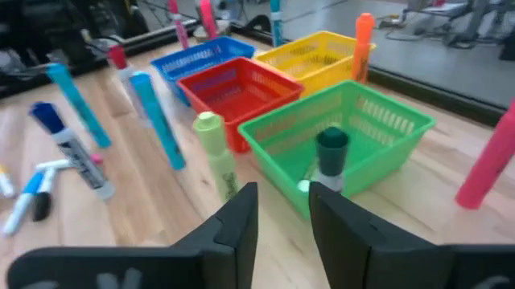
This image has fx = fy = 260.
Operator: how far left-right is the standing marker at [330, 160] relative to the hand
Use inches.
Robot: right 1.1 inches
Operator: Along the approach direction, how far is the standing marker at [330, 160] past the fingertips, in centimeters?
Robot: 3.6 centimeters
